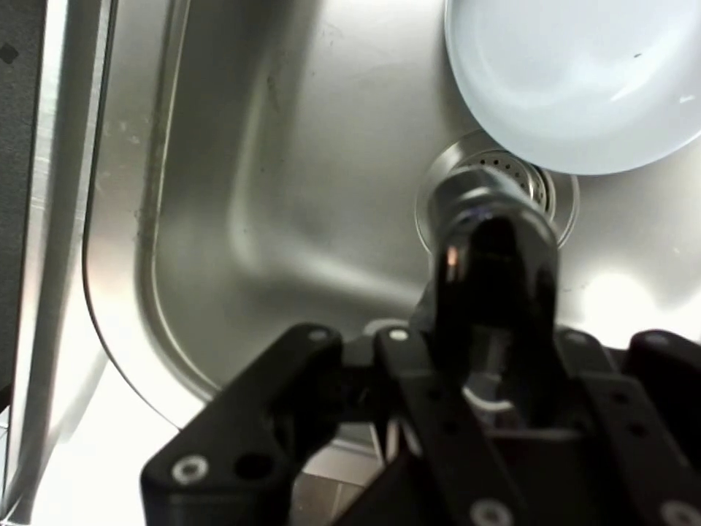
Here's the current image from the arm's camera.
Given the tap nozzle at (493, 255) and the surface at (433, 42), the farther one from the lens is the surface at (433, 42).
From where the picture was taken, the white bowl at (612, 79) is about 36.1 centimeters away.
The photo places the surface at (106, 134) at a depth of 23.7 centimeters.
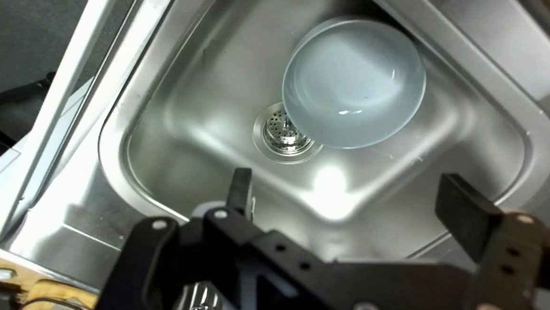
Given the surface at (124, 254) and the pale bowl at (352, 83), the farther one from the lens is the pale bowl at (352, 83).
From where the picture was taken, the surface at (181, 34) is about 32.8 centimeters away.
The photo places the surface at (298, 14) at a depth of 46.2 centimeters.
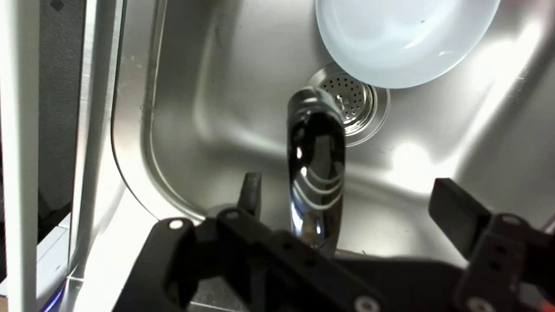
Given the surface at (99, 133) and the white dish at (403, 43), the farther one from the lens is the white dish at (403, 43).
From where the picture was taken, the surface at (386, 226) is about 45.8 centimeters away.
The photo places the steel sink at (132, 108) at a depth of 27.1 centimeters.
